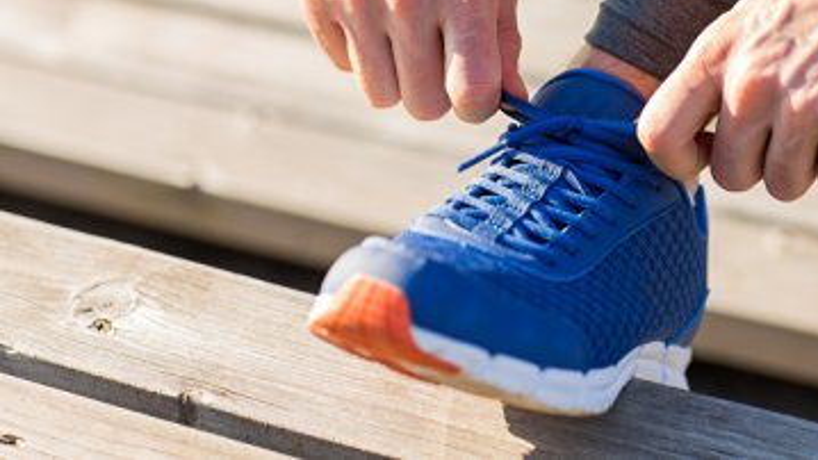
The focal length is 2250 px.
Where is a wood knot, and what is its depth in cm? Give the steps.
Position in the image: (105, 304)
Opposite edges: (74, 319), (135, 288)
Size in pixels = sqrt((135 - 74)^2 + (319 - 288)^2) = 68 px
Real size: about 3.5 cm
Distance = focal length * real size / size in pixels = 2250 * 3.5 / 68 = 115.8 cm
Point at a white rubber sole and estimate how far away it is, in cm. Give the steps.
Position in the image: (541, 379)
Opposite edges: (313, 315), (686, 388)
Size in pixels = sqrt((686 - 313)^2 + (388 - 315)^2) = 380 px
Real size: about 17.4 cm
Distance = focal length * real size / size in pixels = 2250 * 17.4 / 380 = 103.0 cm
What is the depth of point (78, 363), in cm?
110.4
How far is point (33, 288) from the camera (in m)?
1.152
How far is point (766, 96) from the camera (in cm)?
106.5
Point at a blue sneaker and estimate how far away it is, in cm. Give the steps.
Position in the image: (538, 267)
Opposite edges: (347, 349), (698, 194)
Size in pixels = sqrt((698 - 347)^2 + (349 - 194)^2) = 384 px
Real size: about 18.3 cm
Distance = focal length * real size / size in pixels = 2250 * 18.3 / 384 = 107.2 cm
